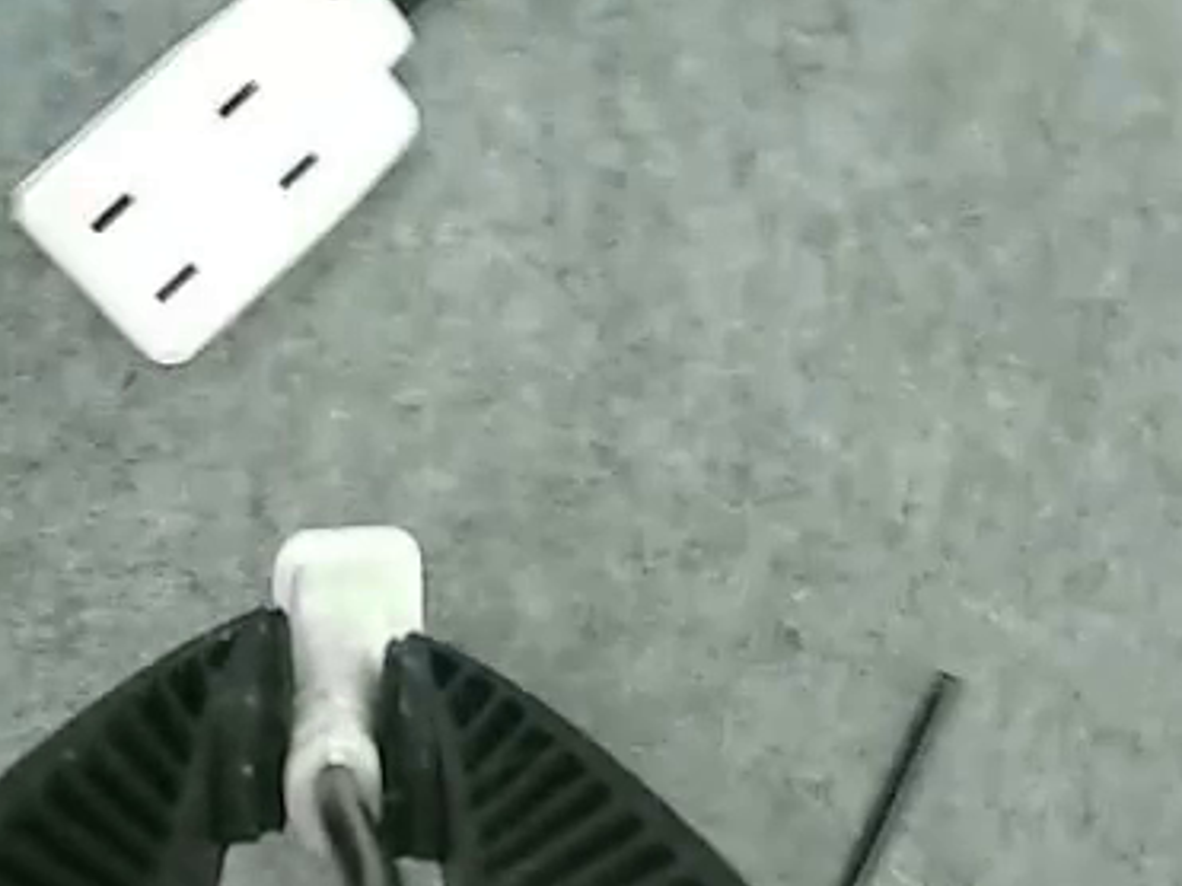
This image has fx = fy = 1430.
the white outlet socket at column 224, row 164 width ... 0.030m
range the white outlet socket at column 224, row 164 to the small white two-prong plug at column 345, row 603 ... 0.068m
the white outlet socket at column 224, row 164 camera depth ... 0.186m
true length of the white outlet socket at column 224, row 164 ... 0.059m
